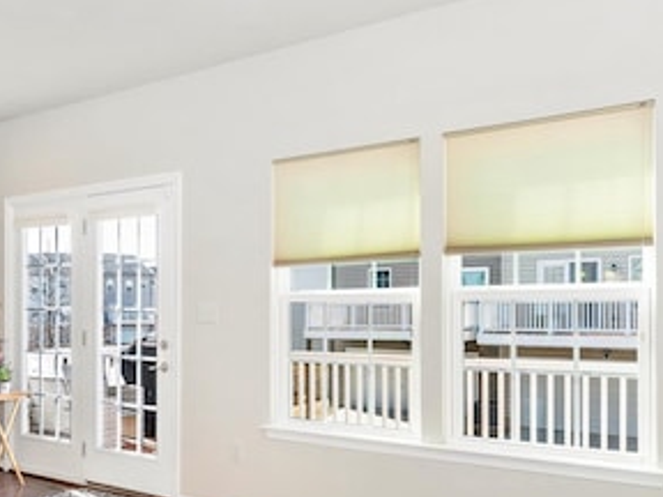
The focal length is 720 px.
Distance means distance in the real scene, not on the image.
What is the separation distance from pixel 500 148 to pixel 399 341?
111 centimetres

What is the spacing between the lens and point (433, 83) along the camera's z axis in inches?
154

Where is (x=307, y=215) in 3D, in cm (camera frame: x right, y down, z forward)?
(-16, -18, 426)

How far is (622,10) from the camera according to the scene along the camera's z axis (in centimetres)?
352

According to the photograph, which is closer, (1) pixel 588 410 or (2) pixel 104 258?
(1) pixel 588 410

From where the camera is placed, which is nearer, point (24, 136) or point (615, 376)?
point (615, 376)

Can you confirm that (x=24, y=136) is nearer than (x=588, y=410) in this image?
No

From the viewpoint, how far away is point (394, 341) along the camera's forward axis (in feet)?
13.1

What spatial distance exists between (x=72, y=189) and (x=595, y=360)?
3.69 meters

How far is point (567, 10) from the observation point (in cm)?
363

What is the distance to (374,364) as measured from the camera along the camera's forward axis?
4.05 metres

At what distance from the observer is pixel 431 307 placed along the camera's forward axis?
3774mm

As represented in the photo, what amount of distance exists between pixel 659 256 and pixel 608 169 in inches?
17.8

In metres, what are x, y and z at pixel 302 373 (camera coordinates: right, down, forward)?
(-0.18, 0.76, 4.29)

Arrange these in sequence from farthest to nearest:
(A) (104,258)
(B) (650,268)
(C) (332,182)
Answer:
(A) (104,258) → (C) (332,182) → (B) (650,268)

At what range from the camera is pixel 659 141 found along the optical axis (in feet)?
11.1

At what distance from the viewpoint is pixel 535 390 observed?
12.0ft

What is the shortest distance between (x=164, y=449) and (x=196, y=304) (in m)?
1.02

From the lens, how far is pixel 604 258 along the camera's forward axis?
3.61m

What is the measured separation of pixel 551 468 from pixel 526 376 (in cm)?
47

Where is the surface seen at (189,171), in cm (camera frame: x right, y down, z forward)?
(-93, -48, 467)

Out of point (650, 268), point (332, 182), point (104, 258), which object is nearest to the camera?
point (650, 268)

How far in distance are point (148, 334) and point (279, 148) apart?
160 cm
